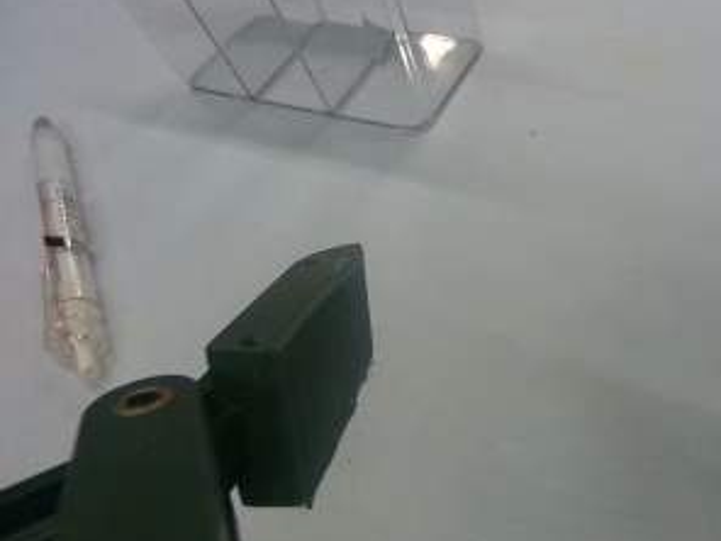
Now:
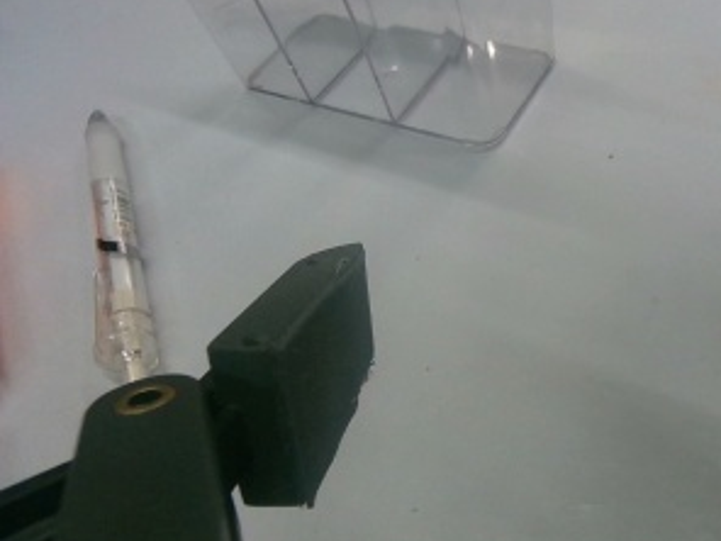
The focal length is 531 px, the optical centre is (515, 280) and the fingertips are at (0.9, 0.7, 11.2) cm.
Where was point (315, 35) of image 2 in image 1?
[253, 37]
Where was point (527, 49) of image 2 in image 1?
[456, 39]
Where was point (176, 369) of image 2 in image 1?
[126, 355]
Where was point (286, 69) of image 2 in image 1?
[225, 69]
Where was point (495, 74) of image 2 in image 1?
[426, 63]
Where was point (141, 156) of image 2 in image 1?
[87, 158]
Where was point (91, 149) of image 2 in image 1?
[36, 153]
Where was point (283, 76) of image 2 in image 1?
[224, 76]
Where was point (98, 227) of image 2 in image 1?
[45, 225]
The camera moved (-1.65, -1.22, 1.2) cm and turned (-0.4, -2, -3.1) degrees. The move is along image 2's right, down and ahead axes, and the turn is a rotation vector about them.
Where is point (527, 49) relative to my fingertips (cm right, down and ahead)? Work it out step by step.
Match in image 1: (456, 39)
Lens distortion: small
Without the rotation = (456, 39) rotated by (0.4, 2, 3.1) degrees = (488, 33)
Disparity in x = 488 - 527 = -39 px
Pixels from centre = 488 - 515 = -27 px
Depth = (focal length × move right - pixels from centre × move ahead) / disparity = (531 × (-1.65) - (-27) × 1.2) / (-39) = (-876.15 - (-32.4)) / (-39) = -843.75 / (-39) = 21.6 cm
Right of the camera = (x - centre x) × depth / focal length = (527 - 515) × 21.6 / 531 = 0.5 cm
Down from the camera = (y - centre y) × depth / focal length = (49 - 280) × 21.6 / 531 = -9.4 cm
From the fingertips = (right, down, depth) - fingertips = (0.5, -9.4, 21.6) - (0.9, 0.7, 11.2) = (-0.4, -10.1, 10.4) cm
Between the fingers? no
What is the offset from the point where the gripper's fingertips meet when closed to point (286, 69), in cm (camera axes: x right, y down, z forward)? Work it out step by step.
Match in image 1: (225, 69)
Lens distortion: small
Without the rotation = (225, 69) rotated by (0.4, 2, 3.1) degrees = (259, 54)
Disparity in x = 259 - 286 = -27 px
Pixels from centre = 259 - 515 = -256 px
Depth = (focal length × move right - pixels from centre × move ahead) / disparity = (531 × (-1.65) - (-256) × 1.2) / (-27) = (-876.15 - (-307.2)) / (-27) = -568.95 / (-27) = 21.1 cm
Right of the camera = (x - centre x) × depth / focal length = (286 - 515) × 21.1 / 531 = -9.1 cm
Down from the camera = (y - centre y) × depth / focal length = (69 - 280) × 21.1 / 531 = -8.4 cm
From the fingertips = (right, down, depth) - fingertips = (-9.1, -8.4, 21.1) - (0.9, 0.7, 11.2) = (-10.0, -9.1, 9.9) cm
Between the fingers? no
